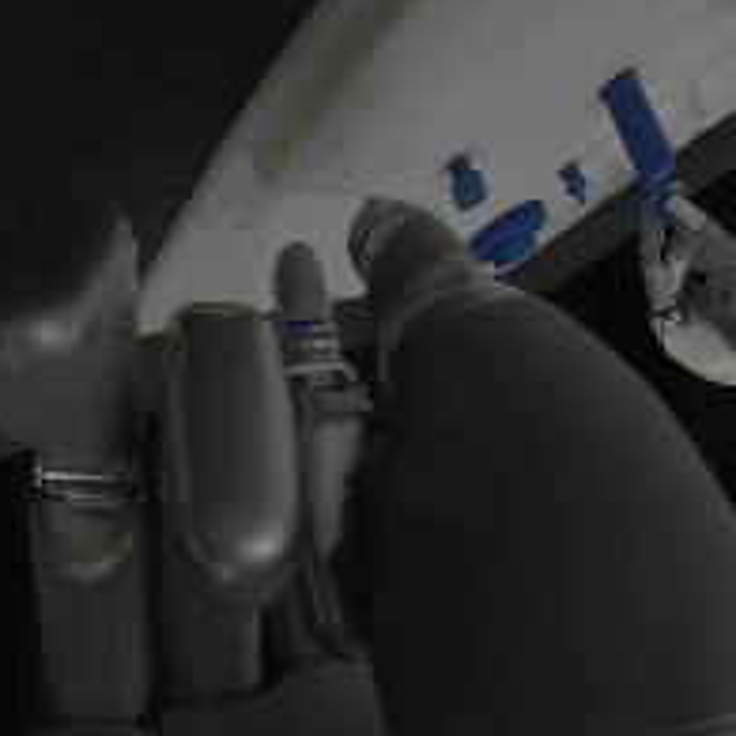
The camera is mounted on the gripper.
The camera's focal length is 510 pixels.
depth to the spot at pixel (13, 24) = 8.2cm
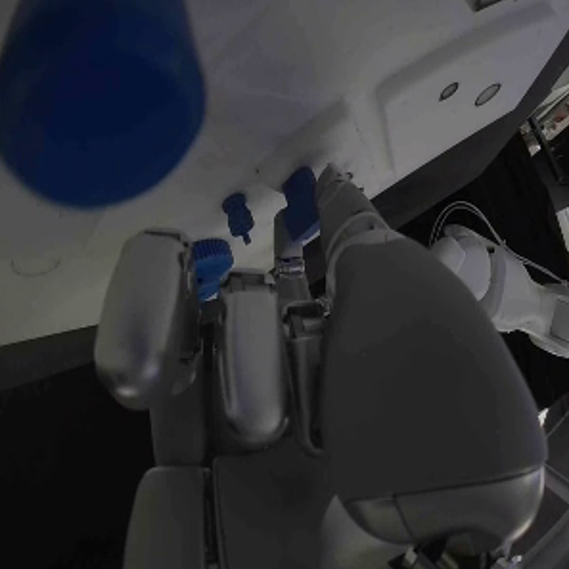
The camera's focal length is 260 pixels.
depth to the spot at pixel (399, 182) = 25.8cm
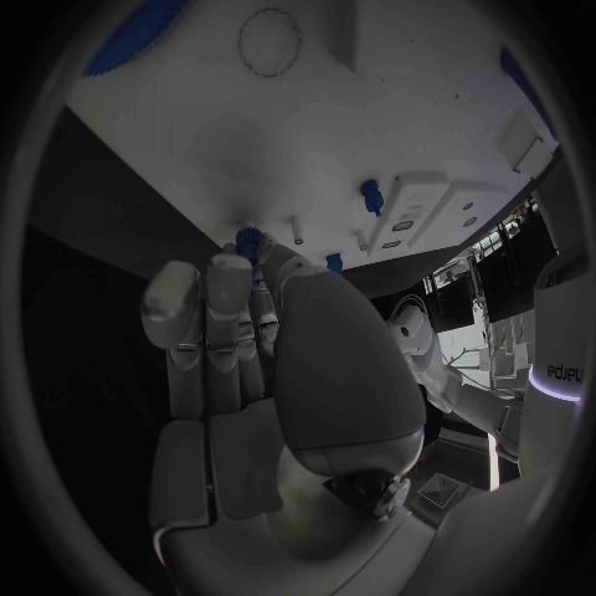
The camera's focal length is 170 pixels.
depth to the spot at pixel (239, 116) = 5.7cm
